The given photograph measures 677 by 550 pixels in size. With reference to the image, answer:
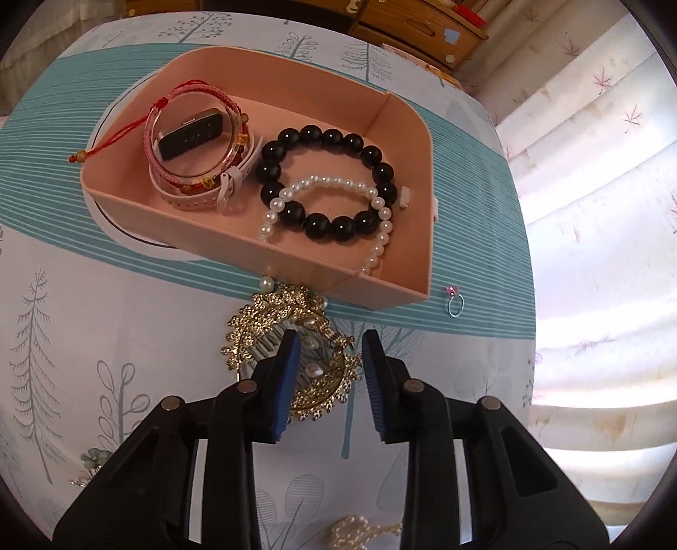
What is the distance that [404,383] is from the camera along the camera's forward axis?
0.076m

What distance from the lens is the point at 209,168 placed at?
0.135 metres

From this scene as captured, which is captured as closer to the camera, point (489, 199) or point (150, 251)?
point (150, 251)

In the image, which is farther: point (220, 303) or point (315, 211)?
point (315, 211)

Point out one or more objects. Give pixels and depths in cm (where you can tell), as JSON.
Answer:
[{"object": "black bead bracelet", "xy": [330, 186]}, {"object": "pink tray", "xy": [406, 140], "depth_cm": 15.1}, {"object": "small ring", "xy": [455, 303]}, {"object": "pale green hairpin", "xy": [91, 463]}, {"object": "white pearl strand", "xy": [381, 229]}, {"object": "pearl ornament", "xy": [360, 533]}]

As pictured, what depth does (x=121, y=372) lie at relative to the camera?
0.305 feet

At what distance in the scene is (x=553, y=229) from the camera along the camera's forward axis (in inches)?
11.39

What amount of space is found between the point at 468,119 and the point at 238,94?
27.2cm

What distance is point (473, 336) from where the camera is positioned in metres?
0.169

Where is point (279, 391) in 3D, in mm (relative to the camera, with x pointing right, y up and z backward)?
(-17, -40, -75)

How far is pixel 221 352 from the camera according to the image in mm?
115

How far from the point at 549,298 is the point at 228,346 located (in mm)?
416

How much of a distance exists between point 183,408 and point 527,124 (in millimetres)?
639

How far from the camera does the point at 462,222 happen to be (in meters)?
0.194

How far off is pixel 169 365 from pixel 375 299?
0.109 m

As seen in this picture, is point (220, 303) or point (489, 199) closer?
point (220, 303)

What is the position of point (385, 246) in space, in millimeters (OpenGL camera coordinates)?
(32, 11, -152)

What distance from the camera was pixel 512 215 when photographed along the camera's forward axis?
23.1cm
